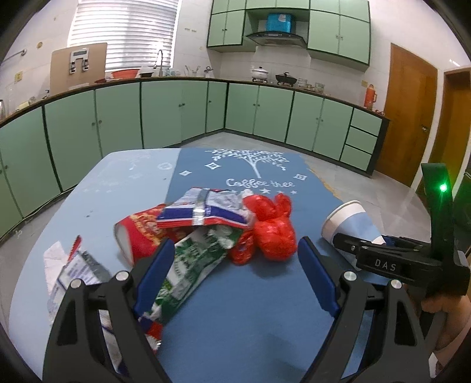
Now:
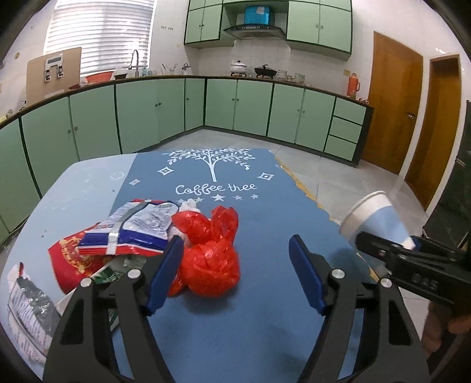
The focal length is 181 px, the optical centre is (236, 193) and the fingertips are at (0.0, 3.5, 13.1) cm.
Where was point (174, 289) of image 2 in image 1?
[245, 257]
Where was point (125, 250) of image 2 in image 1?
[213, 221]
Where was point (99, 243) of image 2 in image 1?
[183, 217]
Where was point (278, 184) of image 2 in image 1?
[311, 184]
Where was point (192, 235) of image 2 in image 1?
[261, 214]
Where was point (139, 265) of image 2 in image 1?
[223, 234]
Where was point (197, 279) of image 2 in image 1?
[274, 243]
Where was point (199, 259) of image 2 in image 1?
[274, 228]
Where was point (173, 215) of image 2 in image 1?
[243, 198]
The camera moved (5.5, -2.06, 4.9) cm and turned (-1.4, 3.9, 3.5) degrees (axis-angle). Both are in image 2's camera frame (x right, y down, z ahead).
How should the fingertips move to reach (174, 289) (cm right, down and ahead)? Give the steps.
Same point in image 1: (245, 257)
Lens distortion: too large to triangulate
Depth by eye ≈ 13.7 cm
Right of the camera ≈ -5.5 cm
Down from the camera ≈ 8.5 cm
Offset = (right, down, depth) - fingertips = (-5.5, 8.5, 13.7) - (0.0, 3.5, 13.1) = (-5.5, 5.0, 0.6) cm
Would the fingertips close on that exact spot? no
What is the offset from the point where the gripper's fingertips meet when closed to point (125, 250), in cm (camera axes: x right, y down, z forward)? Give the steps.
Same point in image 1: (213, 221)
Lens distortion: too large to triangulate
Depth by eye ≈ 11.7 cm
Right of the camera ≈ -8.7 cm
Down from the camera ≈ 4.5 cm
Offset = (right, down, depth) - fingertips = (-8.7, 4.5, 11.7) - (0.0, 3.5, 13.1) = (-8.7, 1.0, -1.4) cm
Would the fingertips close on that exact spot? no
